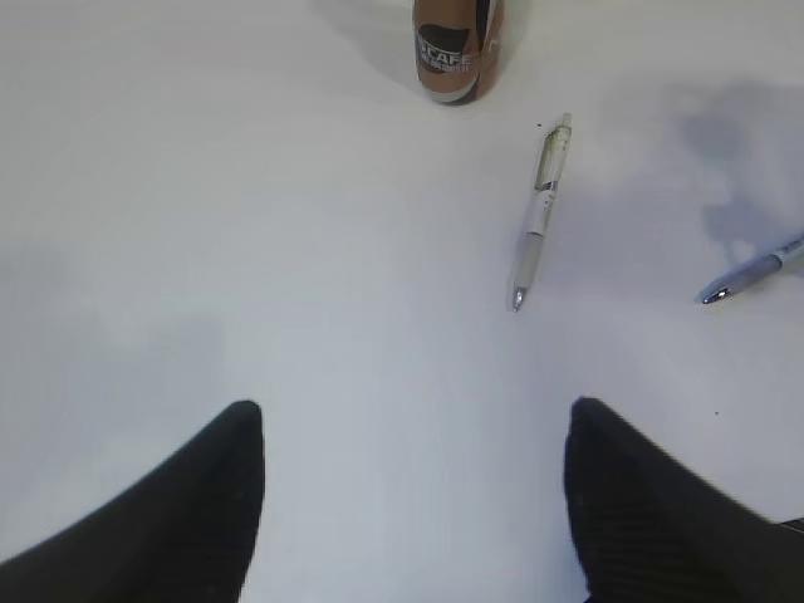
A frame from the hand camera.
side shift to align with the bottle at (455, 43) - right: 2.8 cm
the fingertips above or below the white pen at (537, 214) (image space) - below
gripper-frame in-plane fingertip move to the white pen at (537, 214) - right: 8.6 cm, then down: 3.5 cm
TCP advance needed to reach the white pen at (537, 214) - 30.5 cm
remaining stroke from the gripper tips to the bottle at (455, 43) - 30.5 cm
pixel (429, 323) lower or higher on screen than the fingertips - higher
